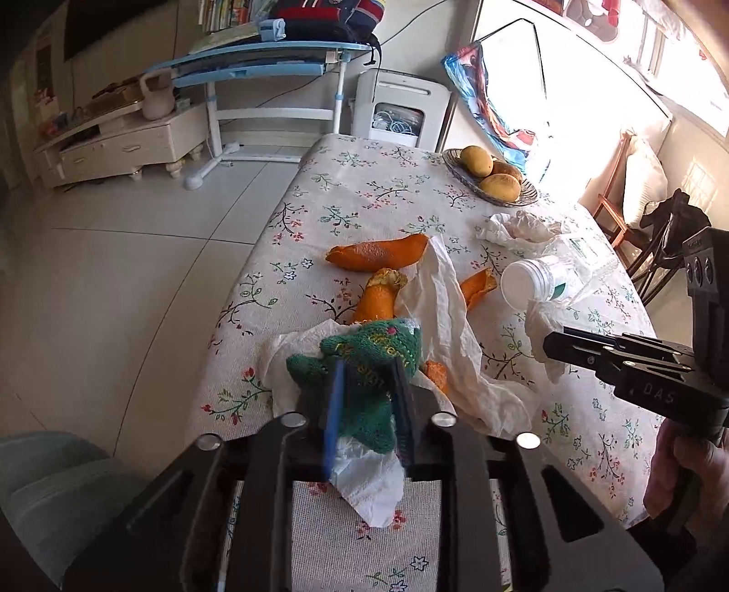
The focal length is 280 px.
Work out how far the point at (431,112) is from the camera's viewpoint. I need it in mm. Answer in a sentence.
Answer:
The range from the camera to the point at (431,112) is 905 millimeters.
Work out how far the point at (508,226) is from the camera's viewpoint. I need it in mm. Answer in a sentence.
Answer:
The range from the camera to the point at (508,226) is 265 millimeters.
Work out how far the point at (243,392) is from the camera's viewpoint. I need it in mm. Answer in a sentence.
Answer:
The range from the camera to the point at (243,392) is 143 millimeters.
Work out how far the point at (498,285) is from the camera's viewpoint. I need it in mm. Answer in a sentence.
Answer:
The range from the camera to the point at (498,285) is 229 millimeters.
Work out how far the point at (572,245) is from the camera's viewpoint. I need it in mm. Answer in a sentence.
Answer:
The range from the camera to the point at (572,245) is 199 millimeters.
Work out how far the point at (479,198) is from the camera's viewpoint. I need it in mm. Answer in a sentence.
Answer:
The range from the camera to the point at (479,198) is 320 millimeters.
